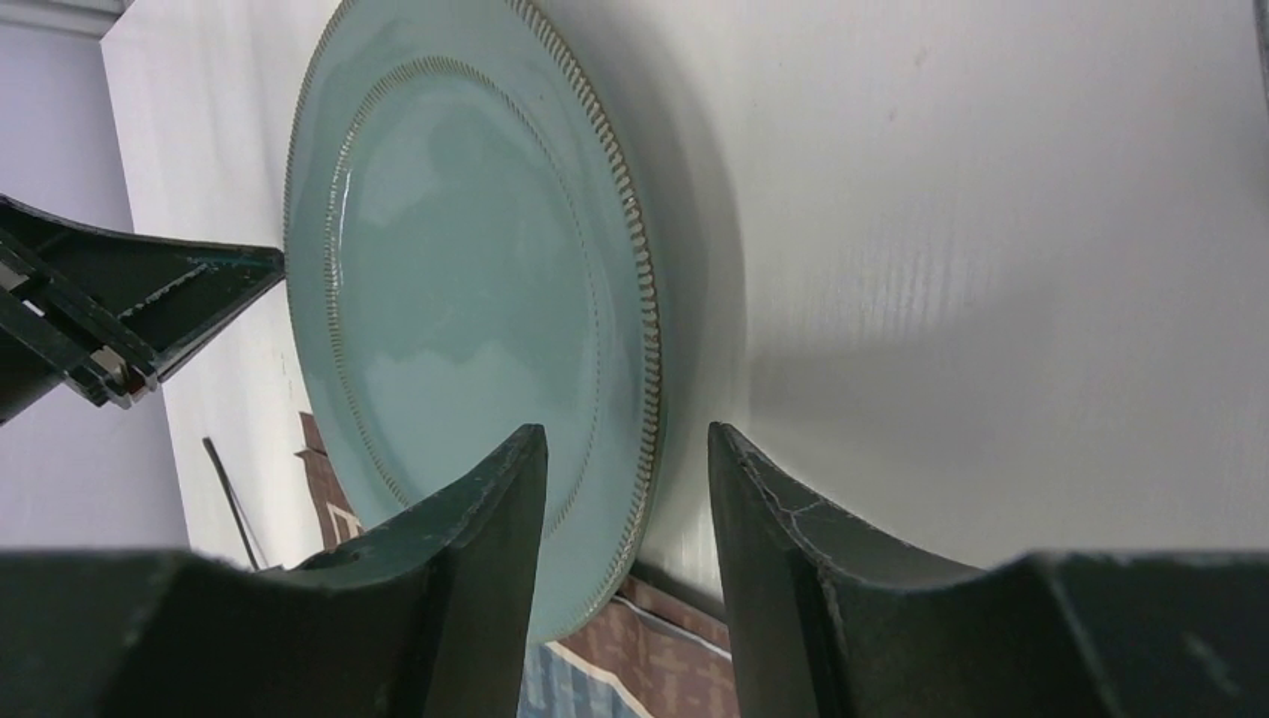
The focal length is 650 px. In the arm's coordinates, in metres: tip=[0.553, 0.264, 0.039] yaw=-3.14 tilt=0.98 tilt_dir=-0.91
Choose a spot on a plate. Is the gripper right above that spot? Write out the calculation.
Plate: at (473, 283)
Where the gripper would land: (643, 428)
Gap right in the image ≈ -0.086 m
Gap up in the image ≈ 0.031 m
Image right, in the arm's axes = (cos(yaw), sin(yaw)) = (cos(-3.14), sin(-3.14)) = (-1.000, -0.002)
Image up, in the arm's axes = (-sin(yaw), cos(yaw)) = (0.002, -1.000)
Move = gap right * image right + gap up * image up = -0.086 * (-1.000, -0.002) + 0.031 * (0.002, -1.000) = (0.086, -0.031) m
New position = tip + move = (0.553, 0.264) + (0.086, -0.031) = (0.639, 0.233) m
Distance to move = sqrt(0.086^2 + (-0.031)^2) = 0.091 m
Lined up (within 0.02 m)? 0.091 >= 0.02, so no
